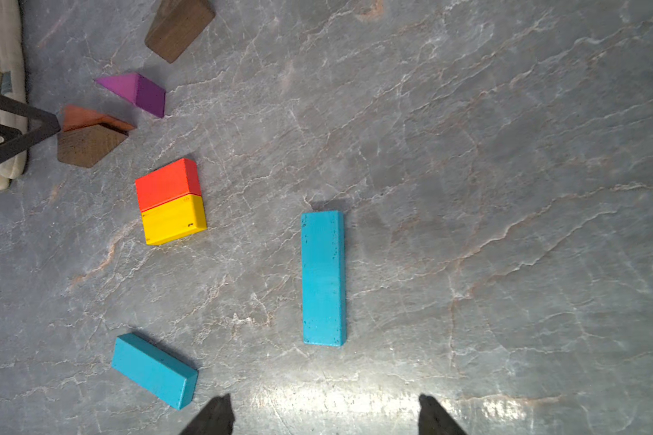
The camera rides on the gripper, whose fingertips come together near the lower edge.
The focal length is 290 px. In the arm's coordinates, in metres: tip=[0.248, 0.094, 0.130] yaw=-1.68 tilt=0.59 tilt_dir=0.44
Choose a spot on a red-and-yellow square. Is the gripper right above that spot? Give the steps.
Red-and-yellow square: pixel (171, 201)
Where the gripper would land: (374, 333)
Error right in the picture ≈ -0.174 m
Error up in the picture ≈ 0.097 m
Picture right, in the arm's axes = (cos(yaw), sin(yaw)) = (cos(-1.68), sin(-1.68)) = (-0.109, -0.994)
Picture up, in the arm's axes = (-sin(yaw), cos(yaw)) = (0.994, -0.109)
Move = error right × picture right + error up × picture up = -0.174 × (-0.109, -0.994) + 0.097 × (0.994, -0.109) = (0.115, 0.162) m
Goal = tip + move = (0.248, 0.094) + (0.115, 0.162) = (0.363, 0.256) m
Distance to move = √(0.115² + 0.162²) = 0.199 m
Lined up (within 0.02 m)? 0.199 ≥ 0.02, so no
